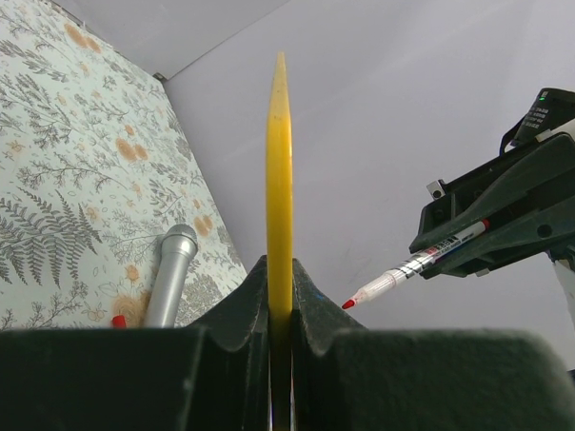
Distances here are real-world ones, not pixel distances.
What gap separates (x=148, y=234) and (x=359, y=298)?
0.381 meters

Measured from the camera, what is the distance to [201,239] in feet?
2.098

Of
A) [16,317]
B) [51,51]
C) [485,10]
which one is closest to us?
[16,317]

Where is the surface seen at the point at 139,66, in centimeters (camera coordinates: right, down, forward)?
(-31.7, -32.0, 79.6)

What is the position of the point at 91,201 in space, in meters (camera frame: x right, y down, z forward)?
(-0.224, -0.016, 0.424)

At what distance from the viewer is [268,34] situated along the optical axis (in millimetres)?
821

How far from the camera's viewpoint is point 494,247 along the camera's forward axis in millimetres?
224

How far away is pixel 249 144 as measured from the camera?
818 mm

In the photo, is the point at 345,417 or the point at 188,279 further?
the point at 188,279

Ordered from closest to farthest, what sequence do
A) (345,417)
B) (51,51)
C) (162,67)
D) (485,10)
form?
1. (345,417)
2. (51,51)
3. (485,10)
4. (162,67)

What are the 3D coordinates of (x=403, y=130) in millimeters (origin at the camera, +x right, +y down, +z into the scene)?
(229, -167, 741)

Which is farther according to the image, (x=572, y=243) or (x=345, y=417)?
(x=572, y=243)

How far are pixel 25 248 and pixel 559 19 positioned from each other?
894mm

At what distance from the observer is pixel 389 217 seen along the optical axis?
0.741 m

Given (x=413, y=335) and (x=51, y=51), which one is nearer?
(x=413, y=335)

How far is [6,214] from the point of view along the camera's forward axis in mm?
314

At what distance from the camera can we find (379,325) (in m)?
0.734

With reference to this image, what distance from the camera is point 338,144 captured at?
0.772 meters

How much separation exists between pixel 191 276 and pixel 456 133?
21.73 inches

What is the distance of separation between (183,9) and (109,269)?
0.557 m

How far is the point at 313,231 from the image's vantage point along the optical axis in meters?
0.776

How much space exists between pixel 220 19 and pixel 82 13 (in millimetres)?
265

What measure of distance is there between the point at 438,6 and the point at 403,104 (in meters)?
0.202
